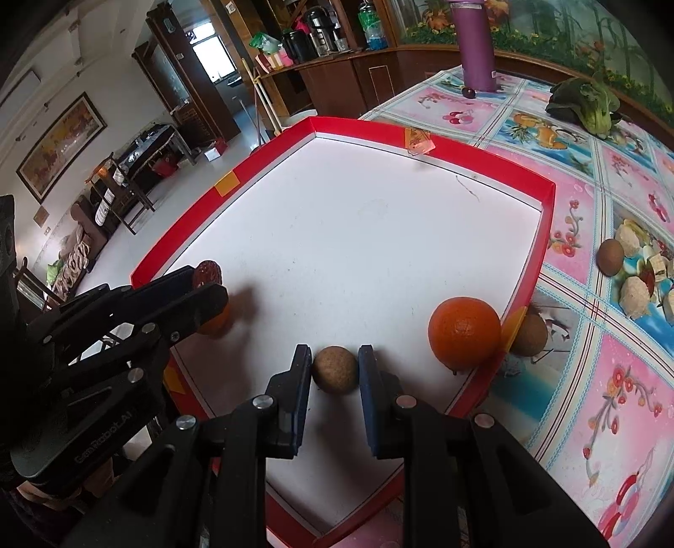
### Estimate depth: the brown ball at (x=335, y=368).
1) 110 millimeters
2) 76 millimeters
1

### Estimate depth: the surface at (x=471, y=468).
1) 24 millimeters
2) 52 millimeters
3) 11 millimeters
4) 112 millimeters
2

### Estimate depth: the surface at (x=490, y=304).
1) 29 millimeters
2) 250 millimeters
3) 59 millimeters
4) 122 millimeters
4

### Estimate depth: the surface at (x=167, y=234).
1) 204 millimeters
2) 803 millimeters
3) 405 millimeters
1

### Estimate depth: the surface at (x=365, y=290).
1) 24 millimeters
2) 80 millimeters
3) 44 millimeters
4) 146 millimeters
4

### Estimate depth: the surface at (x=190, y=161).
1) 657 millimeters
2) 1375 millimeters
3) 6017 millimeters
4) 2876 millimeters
4

